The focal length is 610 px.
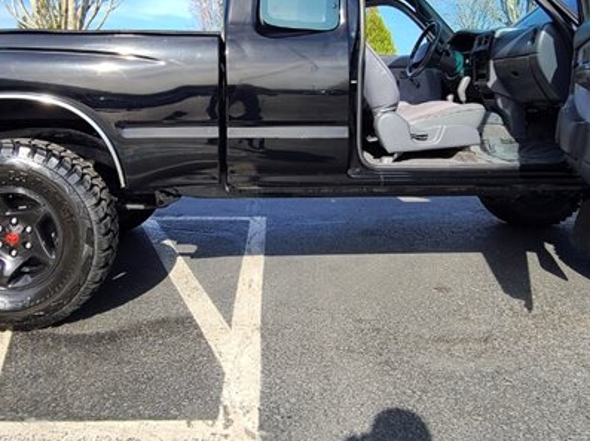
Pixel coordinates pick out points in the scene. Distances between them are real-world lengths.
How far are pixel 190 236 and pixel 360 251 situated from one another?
1.35m

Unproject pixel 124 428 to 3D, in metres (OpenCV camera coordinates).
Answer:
(-0.63, 0.75, 2.34)

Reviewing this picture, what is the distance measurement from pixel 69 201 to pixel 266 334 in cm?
117

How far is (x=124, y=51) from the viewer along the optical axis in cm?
285

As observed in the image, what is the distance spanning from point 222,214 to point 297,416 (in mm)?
3302

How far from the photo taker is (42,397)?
2541 mm

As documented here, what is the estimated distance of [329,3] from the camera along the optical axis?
3.04 meters

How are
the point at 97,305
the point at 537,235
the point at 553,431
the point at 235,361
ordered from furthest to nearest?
the point at 537,235 > the point at 97,305 > the point at 235,361 > the point at 553,431

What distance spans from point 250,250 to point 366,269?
2.94ft

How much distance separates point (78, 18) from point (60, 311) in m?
9.63

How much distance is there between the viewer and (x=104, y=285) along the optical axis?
3.77 metres

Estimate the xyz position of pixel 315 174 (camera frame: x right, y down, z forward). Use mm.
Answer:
(104, -246, 3162)

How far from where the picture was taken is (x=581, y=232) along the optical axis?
10.9 ft

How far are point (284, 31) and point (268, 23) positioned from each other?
0.10 meters

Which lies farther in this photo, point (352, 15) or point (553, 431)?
point (352, 15)

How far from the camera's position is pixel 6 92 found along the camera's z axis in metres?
2.83

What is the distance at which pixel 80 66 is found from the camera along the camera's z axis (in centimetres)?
283

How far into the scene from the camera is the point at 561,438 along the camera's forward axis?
7.61 ft

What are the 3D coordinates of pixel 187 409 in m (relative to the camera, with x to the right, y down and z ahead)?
(-0.42, 0.72, 2.47)

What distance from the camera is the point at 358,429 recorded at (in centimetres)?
236

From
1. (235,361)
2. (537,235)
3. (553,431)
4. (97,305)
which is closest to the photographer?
(553,431)

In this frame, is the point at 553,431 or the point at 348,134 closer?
the point at 553,431

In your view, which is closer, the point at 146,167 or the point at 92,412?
the point at 92,412
